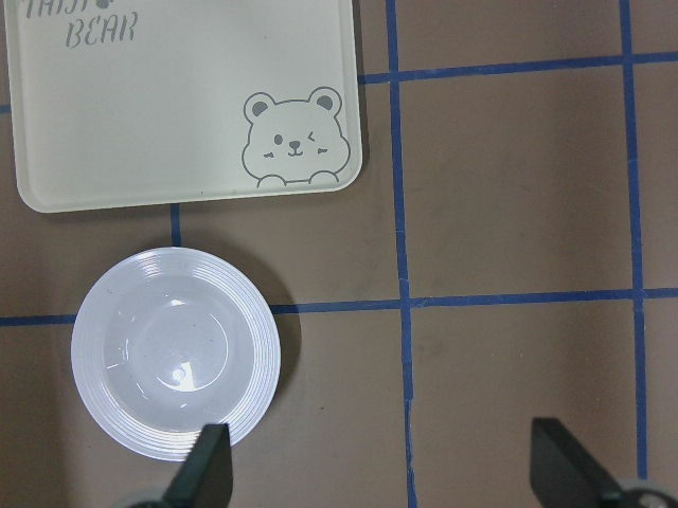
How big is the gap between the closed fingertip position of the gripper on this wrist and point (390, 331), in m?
0.363

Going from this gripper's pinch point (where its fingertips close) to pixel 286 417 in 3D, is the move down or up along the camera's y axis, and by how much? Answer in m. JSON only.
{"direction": "down", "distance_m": 0.117}

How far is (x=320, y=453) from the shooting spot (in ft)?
1.739

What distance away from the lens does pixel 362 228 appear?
518 mm

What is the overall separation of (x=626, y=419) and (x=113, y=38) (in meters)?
0.674

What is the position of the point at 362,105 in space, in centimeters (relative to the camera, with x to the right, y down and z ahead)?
(2.3, -15.7, 51.3)

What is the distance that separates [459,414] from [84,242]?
1.462 feet

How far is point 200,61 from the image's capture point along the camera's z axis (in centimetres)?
52.1

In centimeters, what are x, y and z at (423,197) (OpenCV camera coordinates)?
(8.6, -6.1, 51.3)

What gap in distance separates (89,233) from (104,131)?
0.112 meters

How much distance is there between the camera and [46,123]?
0.535 meters

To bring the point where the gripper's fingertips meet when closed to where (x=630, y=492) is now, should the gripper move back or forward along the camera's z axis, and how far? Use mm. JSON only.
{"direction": "back", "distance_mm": 56}

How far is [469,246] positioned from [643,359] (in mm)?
213

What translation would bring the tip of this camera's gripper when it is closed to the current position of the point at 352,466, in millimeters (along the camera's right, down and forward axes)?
(0, 169, 368)

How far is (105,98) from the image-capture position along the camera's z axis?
0.529 m

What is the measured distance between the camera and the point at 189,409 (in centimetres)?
52.2

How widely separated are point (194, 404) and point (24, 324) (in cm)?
21.3

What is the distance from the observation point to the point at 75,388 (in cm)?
54.0

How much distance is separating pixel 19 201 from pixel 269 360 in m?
0.331

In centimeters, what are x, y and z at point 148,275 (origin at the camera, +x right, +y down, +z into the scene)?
(-19.8, 2.1, 50.8)

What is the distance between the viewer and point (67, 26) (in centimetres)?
52.9

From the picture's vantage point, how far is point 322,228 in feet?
1.710
